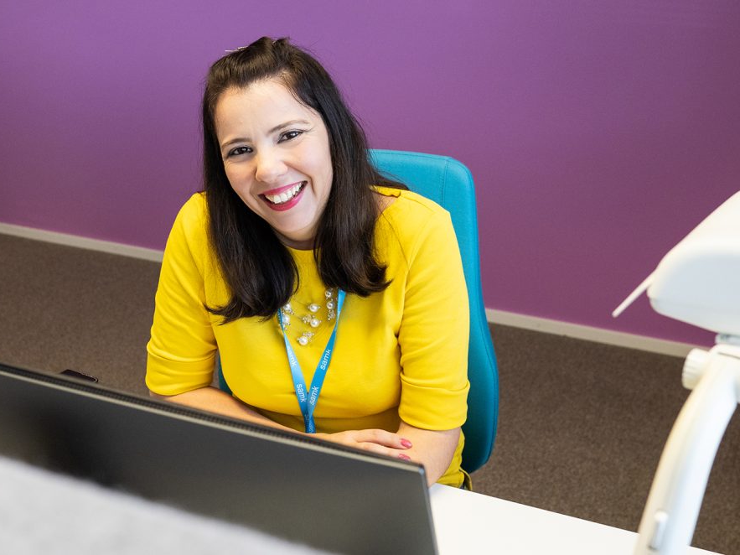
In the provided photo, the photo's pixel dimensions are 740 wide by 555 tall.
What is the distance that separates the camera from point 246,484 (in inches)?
23.7

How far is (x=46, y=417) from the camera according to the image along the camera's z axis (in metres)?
0.64

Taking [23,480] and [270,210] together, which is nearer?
[23,480]

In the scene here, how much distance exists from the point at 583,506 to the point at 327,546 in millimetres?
1611

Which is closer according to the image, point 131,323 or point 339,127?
point 339,127

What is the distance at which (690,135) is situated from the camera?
7.78 ft

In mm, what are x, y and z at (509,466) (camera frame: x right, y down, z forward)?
(402, 546, 2224)

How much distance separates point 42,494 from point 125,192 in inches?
124

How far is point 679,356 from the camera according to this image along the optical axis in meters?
2.67

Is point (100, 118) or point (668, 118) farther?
point (100, 118)

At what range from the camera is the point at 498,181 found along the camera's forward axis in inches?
106

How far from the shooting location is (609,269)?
2.64m

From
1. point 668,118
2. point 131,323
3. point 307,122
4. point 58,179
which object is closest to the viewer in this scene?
point 307,122

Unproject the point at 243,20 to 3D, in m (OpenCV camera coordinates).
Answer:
(-0.47, -0.95, 2.88)

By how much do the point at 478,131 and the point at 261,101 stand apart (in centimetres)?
166

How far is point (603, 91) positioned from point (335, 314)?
159 cm

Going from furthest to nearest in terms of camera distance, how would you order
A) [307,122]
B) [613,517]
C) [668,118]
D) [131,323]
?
1. [131,323]
2. [668,118]
3. [613,517]
4. [307,122]

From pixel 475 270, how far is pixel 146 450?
0.78m

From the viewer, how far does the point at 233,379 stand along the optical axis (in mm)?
1272

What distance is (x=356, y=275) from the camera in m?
1.16

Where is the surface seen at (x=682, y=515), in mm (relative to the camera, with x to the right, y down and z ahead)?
(203, 154, 497)

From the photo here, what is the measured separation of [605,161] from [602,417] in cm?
83

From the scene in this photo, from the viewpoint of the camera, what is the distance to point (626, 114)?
242 cm
